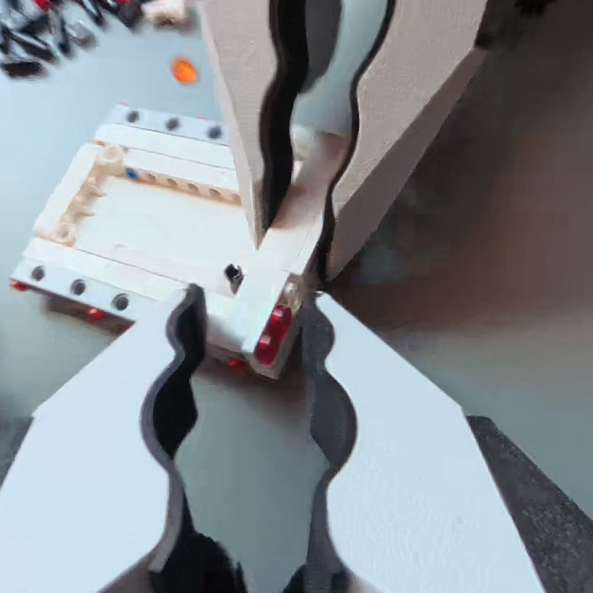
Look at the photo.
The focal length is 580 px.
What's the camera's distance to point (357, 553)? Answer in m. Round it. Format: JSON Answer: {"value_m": 0.07}
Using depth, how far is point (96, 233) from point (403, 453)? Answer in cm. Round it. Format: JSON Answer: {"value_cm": 13}
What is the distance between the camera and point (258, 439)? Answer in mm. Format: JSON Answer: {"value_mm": 163}
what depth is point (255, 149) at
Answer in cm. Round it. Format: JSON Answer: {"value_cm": 15}
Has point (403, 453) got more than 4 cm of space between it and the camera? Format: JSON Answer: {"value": true}
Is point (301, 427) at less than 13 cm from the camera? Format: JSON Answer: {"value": false}
